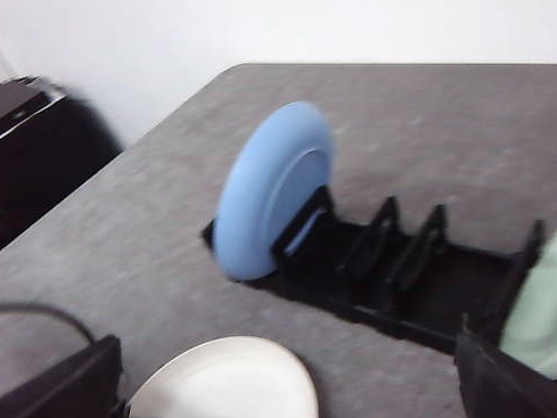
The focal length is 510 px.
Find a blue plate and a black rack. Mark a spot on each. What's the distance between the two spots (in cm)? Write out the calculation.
Blue plate: at (283, 165), depth ≈ 47.5 cm
Black rack: at (414, 286), depth ≈ 49.9 cm
Difference across the image ≈ 17.1 cm
Depth difference = 49.9 - 47.5 = 2.4 cm
Straight-line distance = sqrt(difference across the image^2 + depth difference^2) = sqrt(17.1^2 + 2.4^2) = 17.3 cm
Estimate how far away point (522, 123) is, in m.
0.645
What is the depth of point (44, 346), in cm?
64.6
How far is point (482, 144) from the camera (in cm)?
64.4
